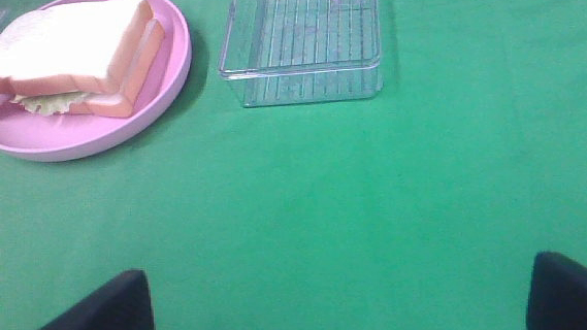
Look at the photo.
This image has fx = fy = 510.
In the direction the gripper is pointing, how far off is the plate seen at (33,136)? about 33.0 centimeters
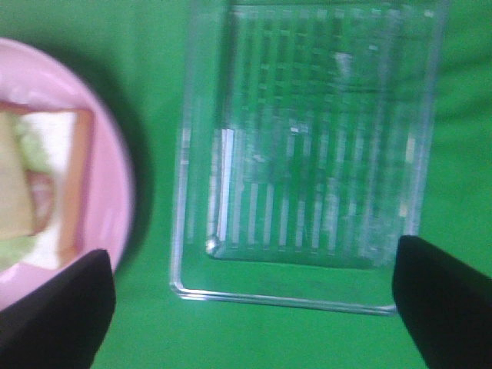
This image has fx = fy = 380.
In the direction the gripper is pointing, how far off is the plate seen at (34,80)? about 17.6 centimeters
